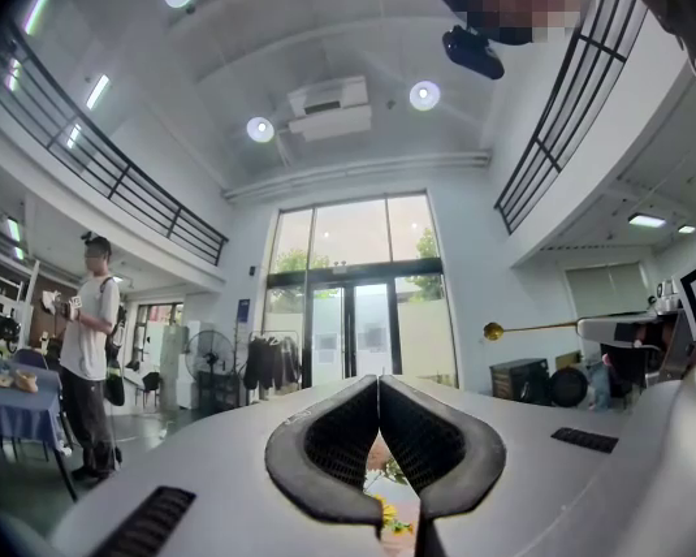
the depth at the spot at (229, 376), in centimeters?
292.6 cm
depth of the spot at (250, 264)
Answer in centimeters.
380.5 cm
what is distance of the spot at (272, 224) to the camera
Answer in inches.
163.5 in
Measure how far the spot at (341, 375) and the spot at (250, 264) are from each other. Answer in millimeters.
2726 mm
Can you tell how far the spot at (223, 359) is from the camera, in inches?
120.1 in
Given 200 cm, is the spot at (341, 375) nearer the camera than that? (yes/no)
no
